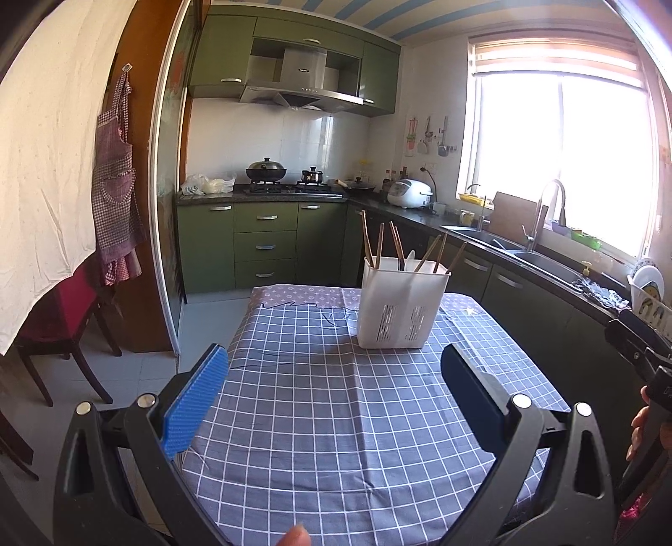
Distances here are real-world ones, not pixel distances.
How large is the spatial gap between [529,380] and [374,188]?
6.713 ft

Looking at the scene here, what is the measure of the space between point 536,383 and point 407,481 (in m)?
0.347

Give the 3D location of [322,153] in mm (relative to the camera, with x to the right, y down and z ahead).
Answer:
(-106, -1156, 2277)

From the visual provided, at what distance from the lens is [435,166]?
5.932 feet

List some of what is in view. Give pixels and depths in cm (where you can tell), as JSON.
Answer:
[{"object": "stove", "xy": [290, 189]}, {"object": "white slotted utensil holder", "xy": [401, 309], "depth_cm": 42.4}, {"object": "blue checked cloth", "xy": [336, 420], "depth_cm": 30.8}, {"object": "dark red chair", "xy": [55, 319]}]

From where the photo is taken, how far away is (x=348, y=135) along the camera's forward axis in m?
2.306

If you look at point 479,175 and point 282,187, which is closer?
point 479,175

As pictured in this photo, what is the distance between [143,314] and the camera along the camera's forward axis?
3.663 ft

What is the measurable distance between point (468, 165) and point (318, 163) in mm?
1354

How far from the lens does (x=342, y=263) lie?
2183 mm

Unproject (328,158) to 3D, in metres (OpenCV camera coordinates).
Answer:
(-0.050, -1.119, 2.318)

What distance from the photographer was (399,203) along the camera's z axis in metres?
1.783

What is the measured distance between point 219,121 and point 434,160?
182.1 cm

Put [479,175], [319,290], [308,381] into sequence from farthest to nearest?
[479,175] → [319,290] → [308,381]

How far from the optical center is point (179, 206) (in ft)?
4.801

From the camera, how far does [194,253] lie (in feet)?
5.402

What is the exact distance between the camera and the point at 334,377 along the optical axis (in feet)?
1.264

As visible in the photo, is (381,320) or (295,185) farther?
(295,185)
